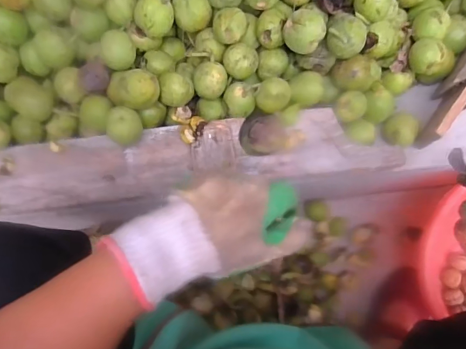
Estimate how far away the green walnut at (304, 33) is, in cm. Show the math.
Endpoints: (304, 7), (304, 55)
Real span: about 5.7 cm
Span in the image = 55 - 7 = 48 px
Focal length: about 400 px
Distance from the camera = focal length * real span / span in the image = 400 * 5.7 / 48 = 47.5 cm
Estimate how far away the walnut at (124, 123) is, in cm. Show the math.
Endpoints: (123, 106), (123, 146)
Real span: about 4.9 cm
Span in the image = 146 - 106 = 40 px
Distance from the camera = focal length * real span / span in the image = 400 * 4.9 / 40 = 49.0 cm
